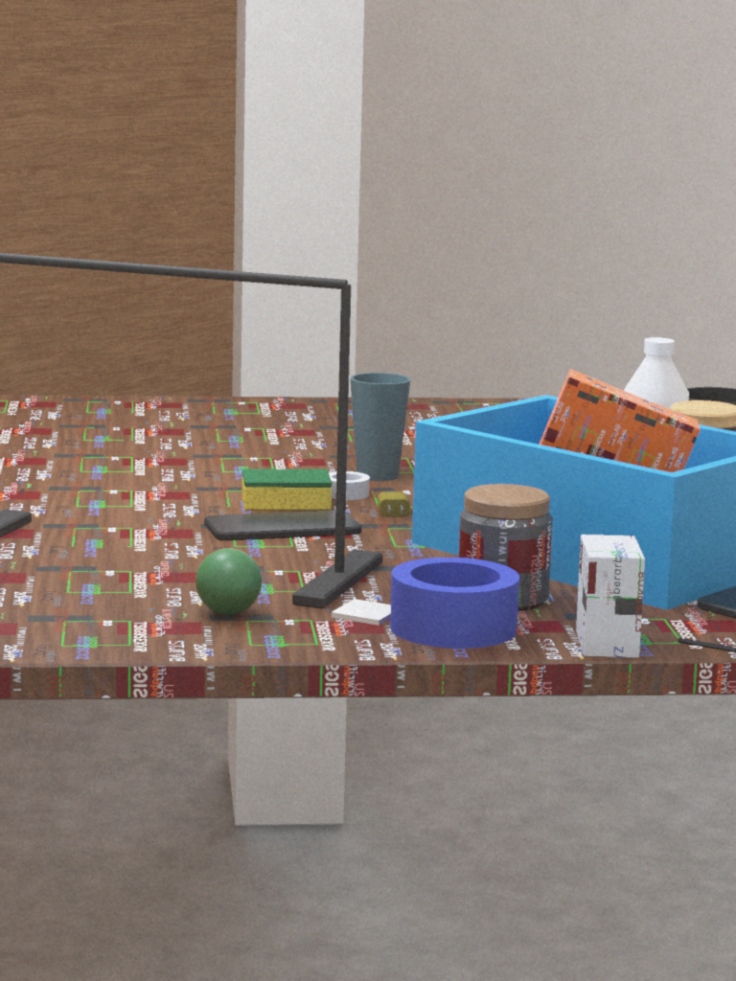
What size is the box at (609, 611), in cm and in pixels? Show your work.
Physical size ≈ 10.3 cm
Edges: (607, 656), (613, 535)
Apparent size = √((613 - 607)² + (656 - 535)²) = 121 px
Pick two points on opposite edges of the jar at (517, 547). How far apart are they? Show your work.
Physical size ≈ 7.9 cm
Edges: (459, 545), (550, 549)
Apparent size = √((550 - 459)² + (549 - 545)²) = 91 px
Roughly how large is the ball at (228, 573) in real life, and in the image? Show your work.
Physical size ≈ 5.6 cm
Edges: (228, 548), (228, 614)
Apparent size = 614 - 548 = 66 px
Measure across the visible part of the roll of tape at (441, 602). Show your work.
Physical size ≈ 10.6 cm
Edges: (391, 601), (518, 604)
Apparent size = √((518 - 391)² + (604 - 601)²) = 127 px
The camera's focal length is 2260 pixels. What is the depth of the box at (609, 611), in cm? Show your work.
Depth = focal length · physical size / apparent size = 2260 · 10.3 / 121 = 192.4 cm
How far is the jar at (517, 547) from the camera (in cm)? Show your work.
Depth = focal length · physical size / apparent size = 2260 · 7.9 / 91 = 196.2 cm
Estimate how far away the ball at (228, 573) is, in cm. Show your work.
Depth = focal length · physical size / apparent size = 2260 · 5.6 / 66 = 191.8 cm
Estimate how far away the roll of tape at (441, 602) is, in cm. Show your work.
Depth = focal length · physical size / apparent size = 2260 · 10.6 / 127 = 188.6 cm
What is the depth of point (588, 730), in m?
4.116
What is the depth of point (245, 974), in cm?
311.3
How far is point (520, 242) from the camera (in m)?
5.372
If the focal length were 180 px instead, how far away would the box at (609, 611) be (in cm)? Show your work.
Depth = focal length · physical size / apparent size = 180 · 10.3 / 121 = 15.3 cm
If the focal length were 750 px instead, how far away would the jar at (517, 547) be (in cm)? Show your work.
Depth = focal length · physical size / apparent size = 750 · 7.9 / 91 = 65.1 cm
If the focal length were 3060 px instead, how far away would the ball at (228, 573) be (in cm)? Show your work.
Depth = focal length · physical size / apparent size = 3060 · 5.6 / 66 = 259.6 cm
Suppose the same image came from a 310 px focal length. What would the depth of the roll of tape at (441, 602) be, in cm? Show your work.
Depth = focal length · physical size / apparent size = 310 · 10.6 / 127 = 25.9 cm
